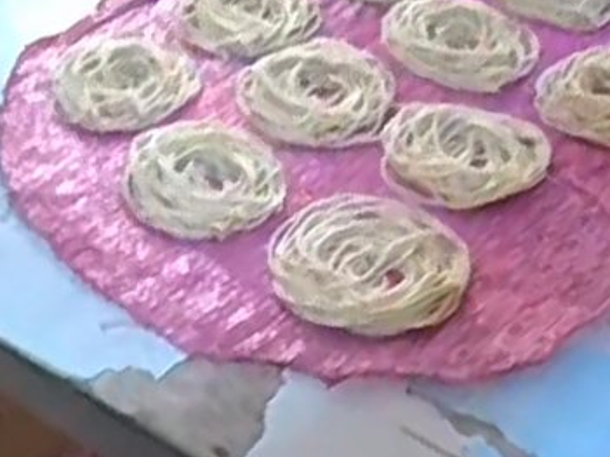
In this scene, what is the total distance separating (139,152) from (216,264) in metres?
0.077

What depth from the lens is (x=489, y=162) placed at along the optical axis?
20.53 inches

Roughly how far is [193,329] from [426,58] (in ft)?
0.683

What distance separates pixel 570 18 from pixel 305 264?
0.229m

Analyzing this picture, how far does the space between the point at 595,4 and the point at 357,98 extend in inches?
6.16

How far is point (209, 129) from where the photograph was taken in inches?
20.75

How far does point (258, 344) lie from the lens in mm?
442

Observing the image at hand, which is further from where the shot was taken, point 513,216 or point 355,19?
point 355,19

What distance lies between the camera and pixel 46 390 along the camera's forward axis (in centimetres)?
44.2

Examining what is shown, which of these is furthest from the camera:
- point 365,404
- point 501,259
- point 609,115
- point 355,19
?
point 355,19

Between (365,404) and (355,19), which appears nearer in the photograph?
(365,404)

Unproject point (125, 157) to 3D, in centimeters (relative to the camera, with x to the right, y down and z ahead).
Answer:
(-8.1, -3.2, 52.1)

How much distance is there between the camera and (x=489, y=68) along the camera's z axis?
1.889 feet

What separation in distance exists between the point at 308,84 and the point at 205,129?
65 millimetres

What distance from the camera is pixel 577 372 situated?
0.440 m

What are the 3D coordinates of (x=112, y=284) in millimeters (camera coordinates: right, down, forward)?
(-78, 23, 468)

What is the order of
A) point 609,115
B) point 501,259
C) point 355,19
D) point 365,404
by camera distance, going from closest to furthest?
point 365,404
point 501,259
point 609,115
point 355,19

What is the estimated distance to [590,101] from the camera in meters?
0.551

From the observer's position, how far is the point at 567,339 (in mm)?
450

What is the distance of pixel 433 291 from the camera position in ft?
1.517

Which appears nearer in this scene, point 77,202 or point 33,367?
point 33,367

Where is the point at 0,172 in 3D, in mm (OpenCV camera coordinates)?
(-135, -25, 515)

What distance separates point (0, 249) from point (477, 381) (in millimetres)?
203
